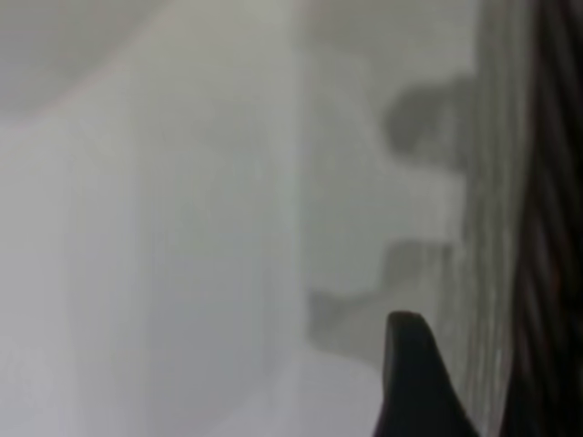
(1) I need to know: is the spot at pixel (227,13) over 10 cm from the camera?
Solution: Yes.
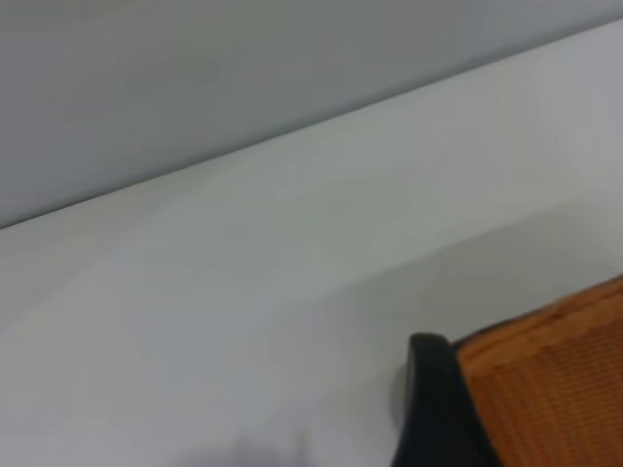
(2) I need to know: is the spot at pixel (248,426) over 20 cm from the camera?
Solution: Yes.
